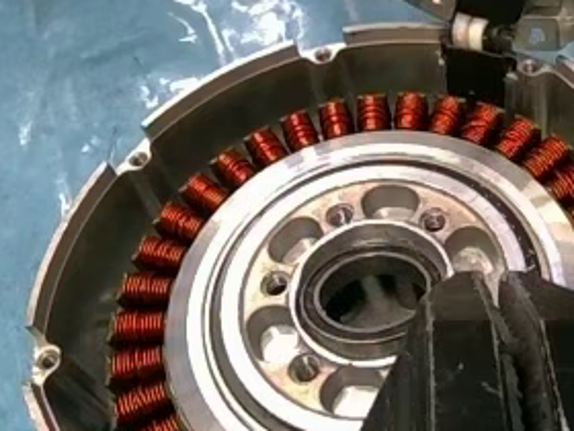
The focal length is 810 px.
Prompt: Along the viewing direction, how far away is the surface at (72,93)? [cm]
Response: I'd say 18.3 centimeters.

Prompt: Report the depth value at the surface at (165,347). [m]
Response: Roughly 0.116 meters.

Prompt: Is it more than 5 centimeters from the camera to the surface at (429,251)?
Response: Yes.

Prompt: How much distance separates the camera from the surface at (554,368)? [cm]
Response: Its depth is about 6.9 centimeters.

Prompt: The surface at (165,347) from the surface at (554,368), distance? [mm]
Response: Straight line: 62 millimeters.

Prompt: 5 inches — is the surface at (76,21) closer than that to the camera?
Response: No.

